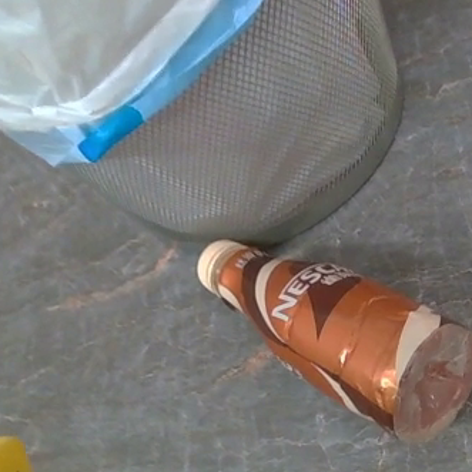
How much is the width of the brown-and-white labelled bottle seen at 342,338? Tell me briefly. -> Probably around 5.0 cm.
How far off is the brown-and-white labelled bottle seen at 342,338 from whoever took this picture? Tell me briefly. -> Somewhere near 22.3 cm.
